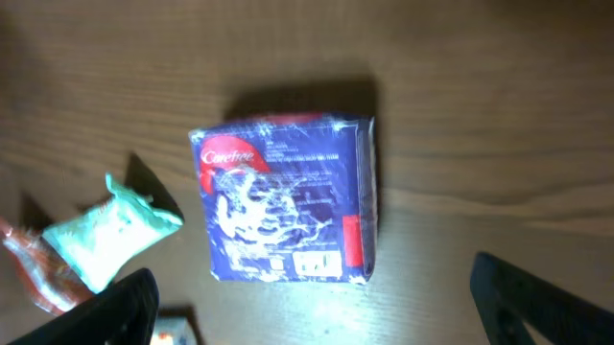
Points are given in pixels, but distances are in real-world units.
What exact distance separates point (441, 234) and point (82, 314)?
237 mm

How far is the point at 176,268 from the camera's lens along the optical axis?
322 mm

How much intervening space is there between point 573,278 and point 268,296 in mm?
247

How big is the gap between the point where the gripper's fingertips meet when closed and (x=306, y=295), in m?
0.209

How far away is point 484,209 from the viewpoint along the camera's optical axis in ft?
0.759

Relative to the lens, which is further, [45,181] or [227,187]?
[45,181]

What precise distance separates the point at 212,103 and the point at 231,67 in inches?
1.38

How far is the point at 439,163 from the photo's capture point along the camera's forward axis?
0.761 feet

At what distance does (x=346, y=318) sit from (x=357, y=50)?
0.754ft

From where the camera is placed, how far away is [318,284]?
0.281m

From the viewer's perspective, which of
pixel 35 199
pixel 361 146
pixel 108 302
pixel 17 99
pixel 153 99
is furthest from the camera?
pixel 35 199

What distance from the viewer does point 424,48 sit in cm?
21.8

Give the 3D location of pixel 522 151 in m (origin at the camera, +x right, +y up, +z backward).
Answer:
(0.153, 0.014, -0.217)

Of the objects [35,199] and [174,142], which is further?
[35,199]

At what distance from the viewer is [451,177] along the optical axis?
232 mm

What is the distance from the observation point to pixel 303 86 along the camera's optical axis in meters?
0.246

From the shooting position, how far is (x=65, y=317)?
0.064 metres

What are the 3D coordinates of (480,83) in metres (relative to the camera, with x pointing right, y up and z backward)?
(0.122, 0.061, -0.214)

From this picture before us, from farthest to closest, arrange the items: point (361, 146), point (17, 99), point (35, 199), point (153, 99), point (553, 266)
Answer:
point (35, 199)
point (17, 99)
point (153, 99)
point (553, 266)
point (361, 146)

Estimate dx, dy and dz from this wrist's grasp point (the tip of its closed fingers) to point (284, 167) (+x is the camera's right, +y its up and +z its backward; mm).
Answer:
(-12, 37, -103)

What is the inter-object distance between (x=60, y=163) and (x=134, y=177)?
0.314ft

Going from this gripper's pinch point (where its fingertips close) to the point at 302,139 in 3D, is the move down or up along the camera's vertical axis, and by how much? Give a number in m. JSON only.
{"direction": "up", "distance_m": 0.054}

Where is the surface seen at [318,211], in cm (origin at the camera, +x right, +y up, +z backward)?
(0.9, -2.6, -19.9)

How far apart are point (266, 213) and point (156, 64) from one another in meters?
0.175

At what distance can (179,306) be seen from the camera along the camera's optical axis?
332mm

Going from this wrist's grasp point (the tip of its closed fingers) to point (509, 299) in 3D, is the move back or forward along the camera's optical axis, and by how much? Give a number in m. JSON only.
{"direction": "back", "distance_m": 0.018}
